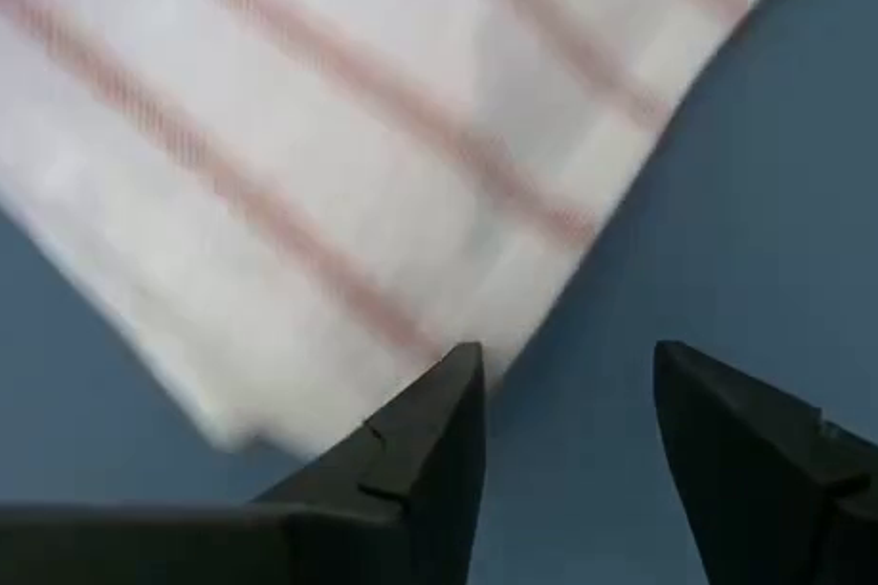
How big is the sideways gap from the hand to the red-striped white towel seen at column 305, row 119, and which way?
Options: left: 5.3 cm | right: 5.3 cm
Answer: left: 5.3 cm
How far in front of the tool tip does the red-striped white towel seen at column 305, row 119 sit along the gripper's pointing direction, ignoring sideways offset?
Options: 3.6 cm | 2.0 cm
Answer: 3.6 cm
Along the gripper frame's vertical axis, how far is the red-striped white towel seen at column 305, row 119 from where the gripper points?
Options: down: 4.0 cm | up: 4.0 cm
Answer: up: 4.0 cm
